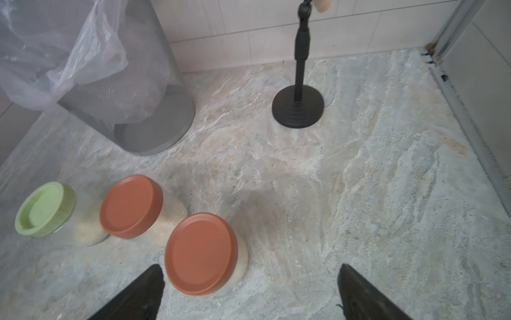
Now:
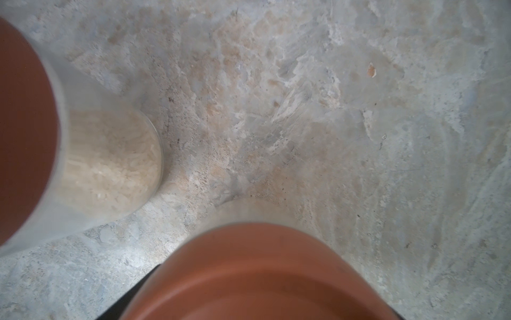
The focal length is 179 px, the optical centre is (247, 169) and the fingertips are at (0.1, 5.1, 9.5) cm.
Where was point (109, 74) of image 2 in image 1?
[168, 189]
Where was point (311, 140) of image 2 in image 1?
[251, 198]
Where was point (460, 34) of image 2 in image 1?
[308, 143]
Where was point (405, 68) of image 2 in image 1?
[287, 161]
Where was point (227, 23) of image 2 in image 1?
[212, 161]
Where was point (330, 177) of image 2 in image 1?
[262, 212]
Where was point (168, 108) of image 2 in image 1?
[190, 197]
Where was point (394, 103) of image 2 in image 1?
[285, 175]
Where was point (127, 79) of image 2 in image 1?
[174, 189]
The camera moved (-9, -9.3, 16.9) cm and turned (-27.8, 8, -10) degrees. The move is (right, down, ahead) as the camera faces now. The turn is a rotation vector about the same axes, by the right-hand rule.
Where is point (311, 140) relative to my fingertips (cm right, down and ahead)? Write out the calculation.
Same point in image 1: (251, 198)
Lens distortion: small
Without the rotation = (251, 198) rotated by (27.8, -8, 10) degrees = (228, 107)
Parallax in x = 228 - 311 = -83 px
Pixels from centre = 228 - 247 = -19 px
Depth = (focal length * move right - pixels from centre * move ahead) / parallax = (179 * (-9) - (-19) * 16.9) / (-83) = (-1611 - (-321.1)) / (-83) = -1289.9 / (-83) = 15.5 cm
Right of the camera: about 5.5 cm
Down from the camera: about -2.3 cm
Offset = (right, down, depth) - fingertips = (5.5, -2.3, 15.5) - (0.1, 5.1, 9.5) = (5.4, -7.4, 6.0) cm
If I closed now, would that point be between the fingertips? no
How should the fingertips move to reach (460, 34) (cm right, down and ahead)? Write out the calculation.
Same point in image 1: (308, 143)
Lens distortion: small
Without the rotation = (308, 143) rotated by (27.8, -8, 10) degrees = (303, 55)
Parallax in x = 303 - 460 = -157 px
Pixels from centre = 303 - 247 = 56 px
Depth = (focal length * move right - pixels from centre * move ahead) / parallax = (179 * (-9) - 56 * 16.9) / (-157) = (-1611 - 946.4) / (-157) = -2557.4 / (-157) = 16.3 cm
Right of the camera: about 19.3 cm
Down from the camera: about -11.4 cm
Offset = (right, down, depth) - fingertips = (19.3, -11.4, 16.3) - (0.1, 5.1, 9.5) = (19.2, -16.5, 6.8) cm
If I closed now, would that point be between the fingertips? no
